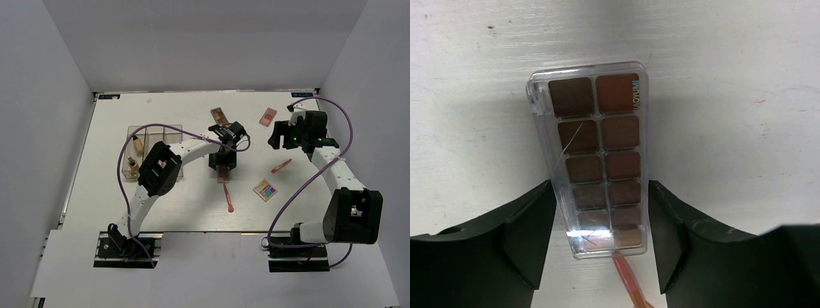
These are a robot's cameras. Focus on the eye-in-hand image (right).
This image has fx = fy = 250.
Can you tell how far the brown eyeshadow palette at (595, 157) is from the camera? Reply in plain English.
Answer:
The z-distance from the camera to the brown eyeshadow palette at (595, 157) is 13.1 cm.
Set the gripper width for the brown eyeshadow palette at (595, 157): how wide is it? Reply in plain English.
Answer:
Measured across, the brown eyeshadow palette at (595, 157) comes to 5.2 cm.
